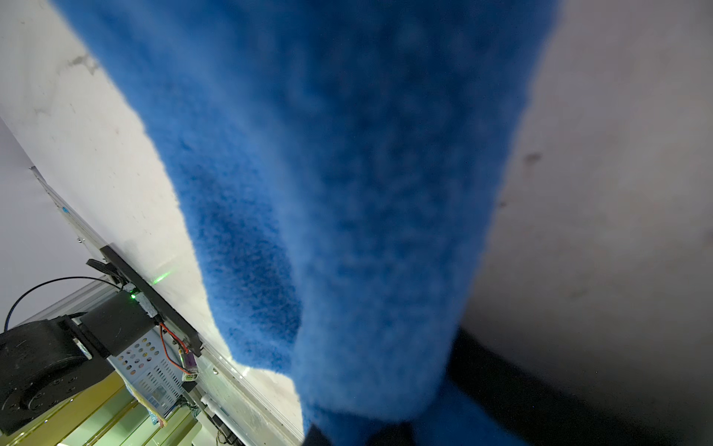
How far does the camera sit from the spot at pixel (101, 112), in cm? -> Estimated at 13.2cm.
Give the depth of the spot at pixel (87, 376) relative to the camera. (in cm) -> About 28.1cm from the camera.
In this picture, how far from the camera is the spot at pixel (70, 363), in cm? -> Looks like 27.1cm.
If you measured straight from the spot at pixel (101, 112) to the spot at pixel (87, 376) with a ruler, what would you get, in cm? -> That's roughly 31.2cm.
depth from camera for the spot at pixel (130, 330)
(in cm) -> Maybe 32.3cm.
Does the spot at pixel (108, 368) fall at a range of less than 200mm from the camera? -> No.
